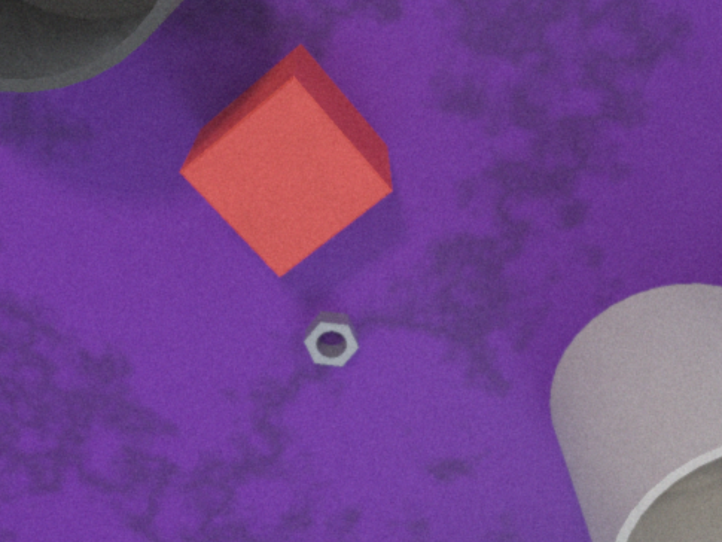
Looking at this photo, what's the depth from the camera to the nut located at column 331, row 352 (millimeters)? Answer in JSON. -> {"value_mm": 329}
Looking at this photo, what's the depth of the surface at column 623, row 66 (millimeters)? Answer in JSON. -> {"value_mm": 293}
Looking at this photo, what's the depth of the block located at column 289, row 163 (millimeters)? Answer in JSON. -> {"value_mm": 261}
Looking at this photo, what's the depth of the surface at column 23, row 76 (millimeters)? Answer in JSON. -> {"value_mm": 217}
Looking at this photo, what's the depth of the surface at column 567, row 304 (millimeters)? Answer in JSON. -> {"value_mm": 327}
